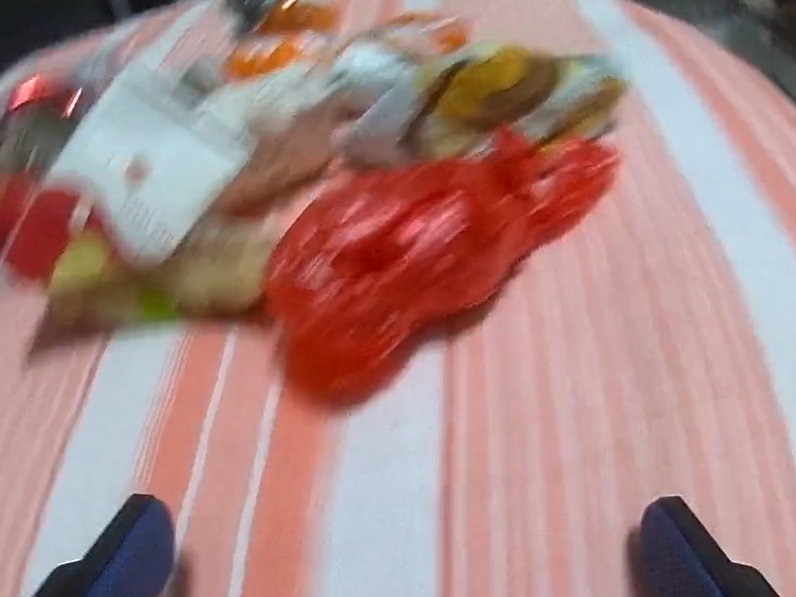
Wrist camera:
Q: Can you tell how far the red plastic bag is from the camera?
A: 0.140 m.
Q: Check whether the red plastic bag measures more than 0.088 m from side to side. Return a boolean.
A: False
